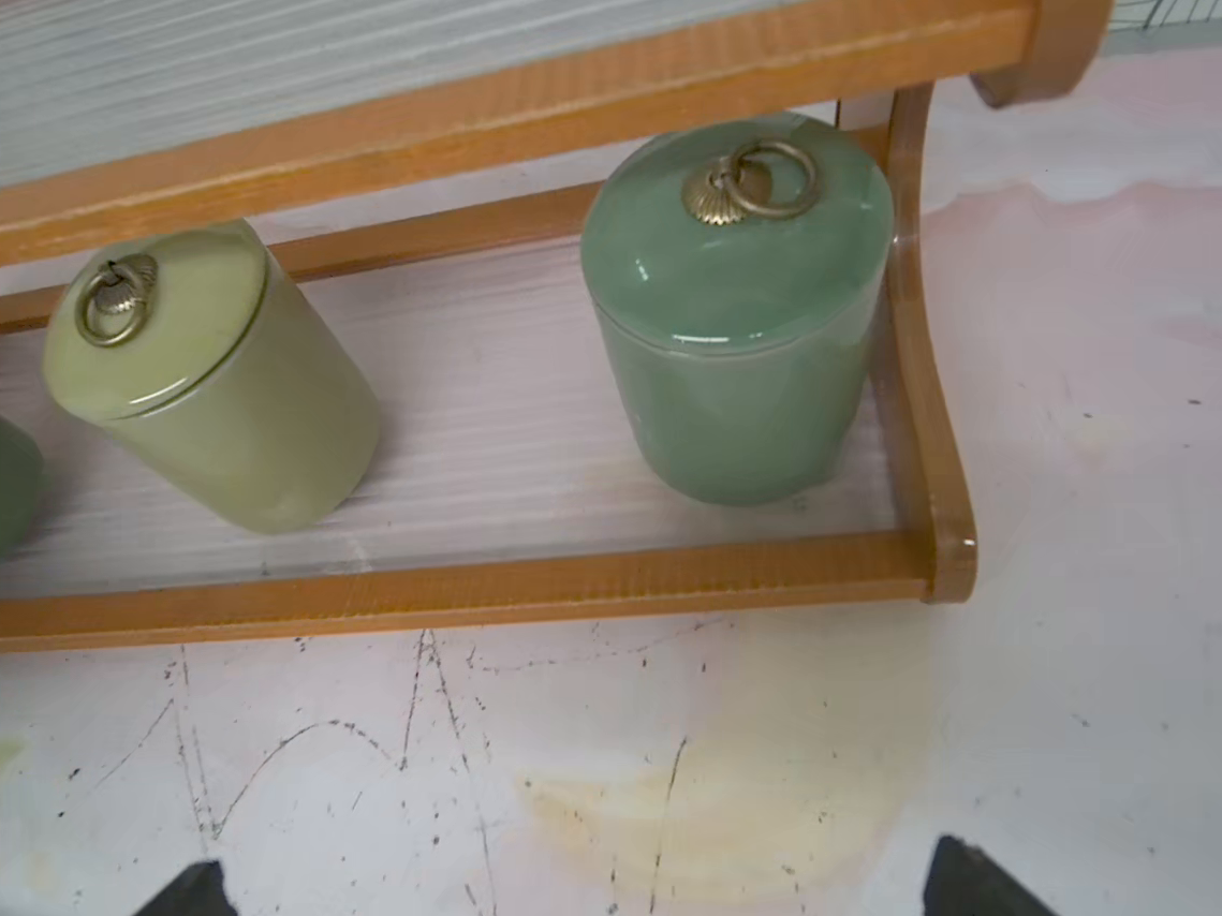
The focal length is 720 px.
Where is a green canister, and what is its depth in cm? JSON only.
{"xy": [738, 224], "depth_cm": 17.5}
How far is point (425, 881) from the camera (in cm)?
23.1
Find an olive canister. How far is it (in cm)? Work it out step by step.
Position in the image: (194, 354)
Edges: (154, 469), (288, 278)
Apparent size = sqrt((288 - 154)**2 + (469 - 278)**2) = 233 px
True size ~ 7.3 cm
Distance from the camera = focal length * true size / apparent size = 720 * 7.3 / 233 = 22.6 cm
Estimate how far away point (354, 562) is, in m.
0.283
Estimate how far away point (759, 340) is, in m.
0.171
